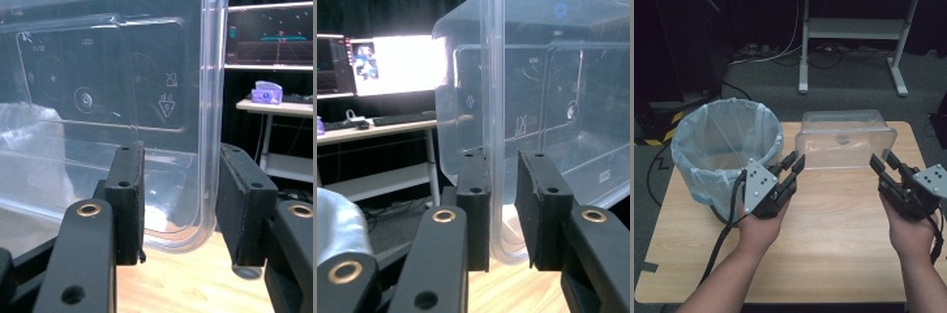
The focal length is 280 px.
Seen from the camera, of point 46,289 and point 161,149 the further one is point 161,149.
A string stretched from point 261,52 to the bin located at 55,98 would measure 1686 millimetres.
Comparing point 261,52 and point 95,111, the more distant object is point 261,52.
The distance from the camera to point 80,153 is 189 millimetres.
Depth-wise, point 17,82 exceeds point 94,34 by 27 millimetres.
The image puts the bin located at 55,98 at a depth of 187 millimetres.
